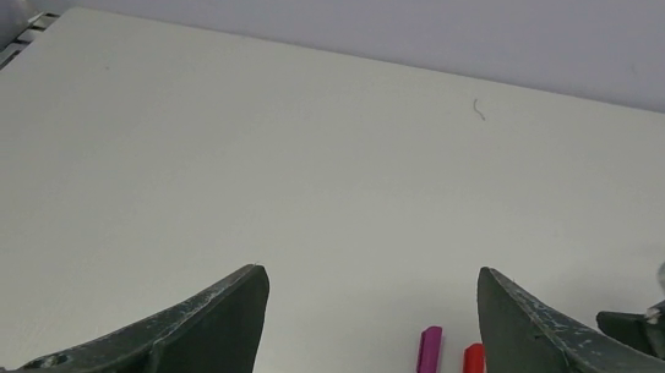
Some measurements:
Horizontally, the purple pen at (431, 335) is offset from the gripper to the right.
Along the tool axis, the purple pen at (431, 335) sits beyond the tool tip by 3.1 inches.
